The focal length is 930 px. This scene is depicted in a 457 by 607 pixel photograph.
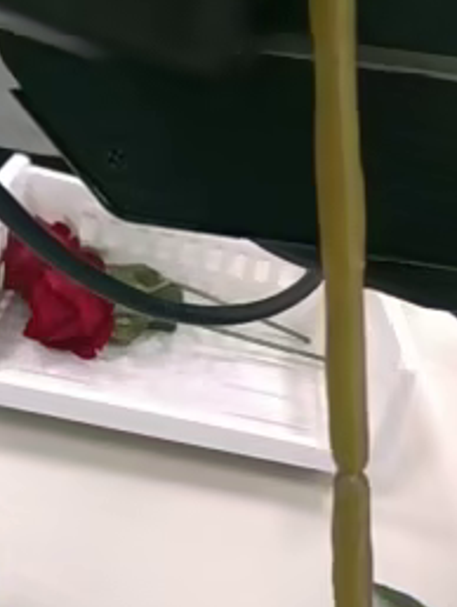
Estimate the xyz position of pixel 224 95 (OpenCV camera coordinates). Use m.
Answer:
(0.000, -0.019, 0.083)

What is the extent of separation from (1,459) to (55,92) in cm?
61.5

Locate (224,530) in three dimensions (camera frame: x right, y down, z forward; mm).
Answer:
(-1, 159, 661)

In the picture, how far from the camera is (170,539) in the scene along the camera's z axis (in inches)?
25.11

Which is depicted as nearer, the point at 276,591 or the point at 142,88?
the point at 142,88

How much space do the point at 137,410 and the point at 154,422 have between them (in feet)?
0.05

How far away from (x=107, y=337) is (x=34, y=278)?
0.08 meters

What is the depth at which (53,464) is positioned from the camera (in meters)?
0.68

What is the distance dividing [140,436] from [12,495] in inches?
4.91

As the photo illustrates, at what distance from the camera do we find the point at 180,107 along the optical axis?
0.09 meters

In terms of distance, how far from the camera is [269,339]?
0.94 m

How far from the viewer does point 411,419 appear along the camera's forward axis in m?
0.87

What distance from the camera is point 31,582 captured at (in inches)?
22.64

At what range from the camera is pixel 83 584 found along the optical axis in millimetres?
582

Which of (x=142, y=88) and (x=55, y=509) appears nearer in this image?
(x=142, y=88)

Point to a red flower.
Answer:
[60,295]

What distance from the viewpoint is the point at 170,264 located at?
36.67 inches
